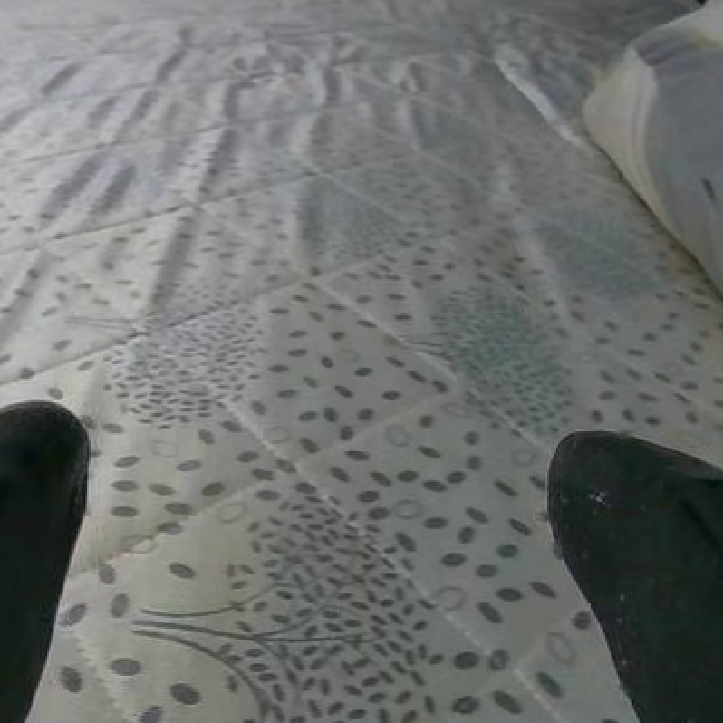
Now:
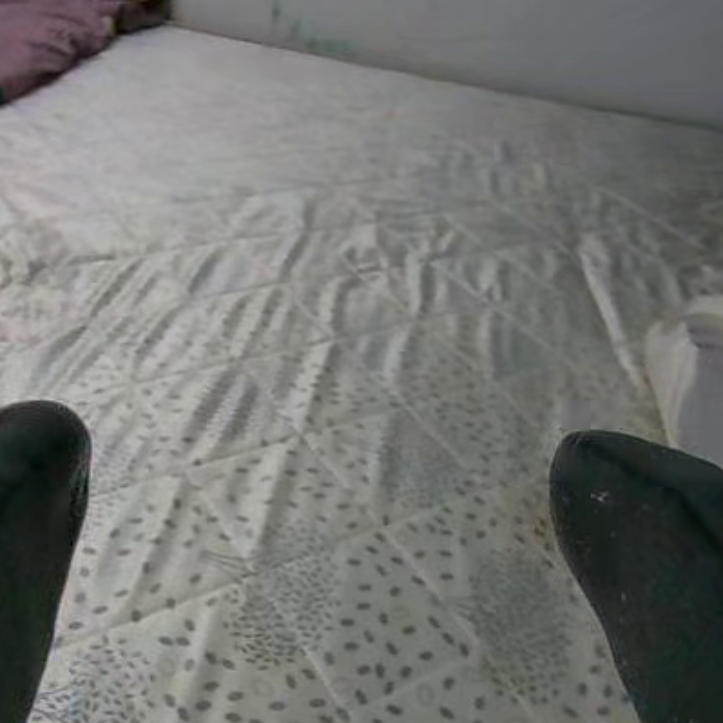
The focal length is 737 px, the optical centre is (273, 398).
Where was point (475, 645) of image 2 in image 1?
[453, 381]
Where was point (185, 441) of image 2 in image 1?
[42, 217]
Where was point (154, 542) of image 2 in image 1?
[2, 312]
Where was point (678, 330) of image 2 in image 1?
[626, 61]
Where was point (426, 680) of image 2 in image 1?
[396, 420]
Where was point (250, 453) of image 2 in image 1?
[131, 224]
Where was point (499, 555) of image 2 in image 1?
[463, 294]
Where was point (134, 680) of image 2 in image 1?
out of view
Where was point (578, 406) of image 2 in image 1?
[525, 171]
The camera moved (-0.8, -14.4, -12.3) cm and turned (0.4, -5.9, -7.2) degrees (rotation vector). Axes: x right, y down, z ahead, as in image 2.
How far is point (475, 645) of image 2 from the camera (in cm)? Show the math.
Same point in image 1: (453, 381)
Lens distortion: small
Corrected for the turn = (453, 381) rotated by (-0.4, 5.9, 7.2) degrees = (536, 414)
Shift in y = 414 - 645 = -231 px
Pixels from centre = 414 - 398 = 16 px
Depth = (focal length × move down - pixels from centre × move ahead) / shift = (737 × (-14.4) - 16 × (-12.3)) / (-231) = (-10612.8 - (-196.8)) / (-231) = -10416 / (-231) = 45.1 cm
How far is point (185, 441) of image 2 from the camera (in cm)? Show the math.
Same point in image 1: (42, 217)
Lens distortion: small
Corrected for the turn = (42, 217) rotated by (-0.4, 5.9, 7.2) degrees = (146, 205)
Shift in y = 205 - 441 = -236 px
Pixels from centre = 205 - 398 = -193 px
Depth = (focal length × move down - pixels from centre × move ahead) / shift = (737 × (-14.4) - (-193) × (-12.3)) / (-236) = (-10612.8 - 2373.9) / (-236) = -12986.7 / (-236) = 55.0 cm
